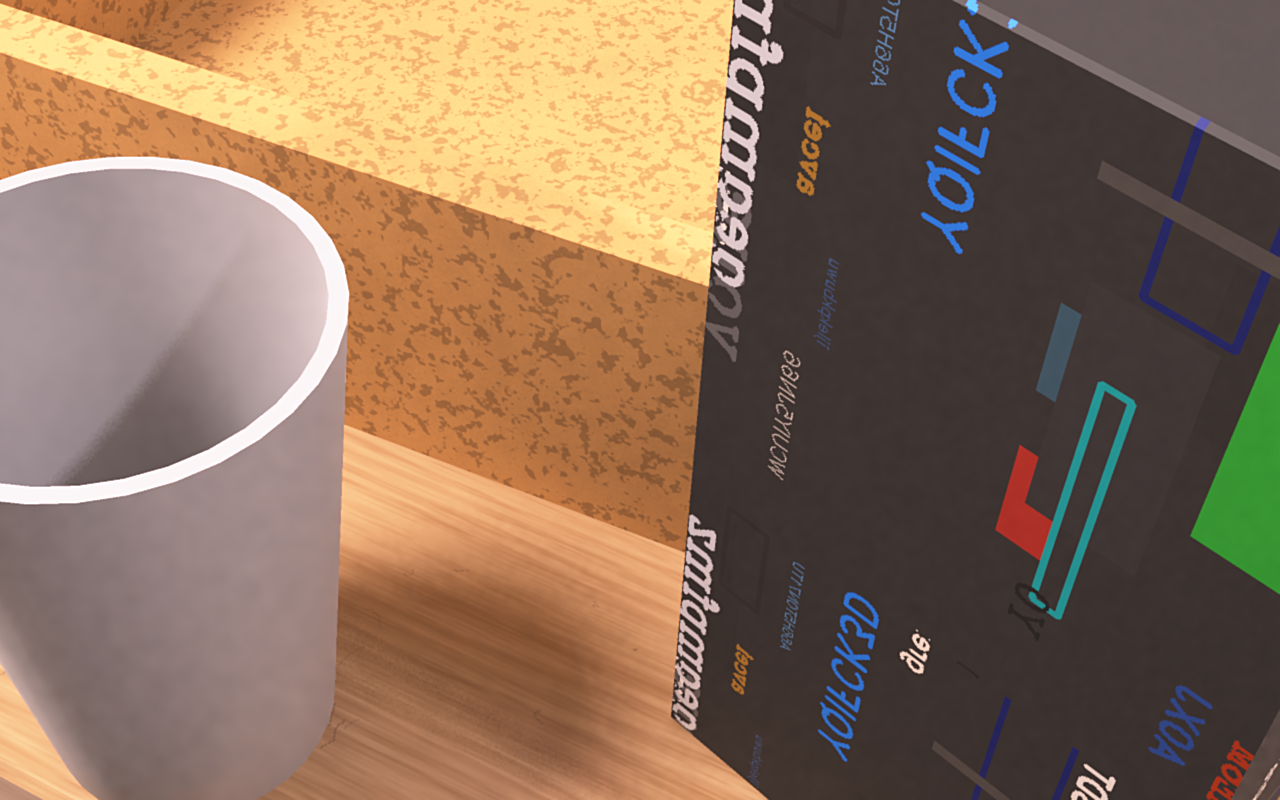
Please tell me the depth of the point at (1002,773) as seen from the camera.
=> 257 millimetres
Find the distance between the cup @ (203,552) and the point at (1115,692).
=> 130 millimetres
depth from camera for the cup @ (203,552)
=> 249 millimetres
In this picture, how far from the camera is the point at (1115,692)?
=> 229 millimetres
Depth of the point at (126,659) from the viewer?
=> 264 millimetres
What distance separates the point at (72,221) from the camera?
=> 283 millimetres
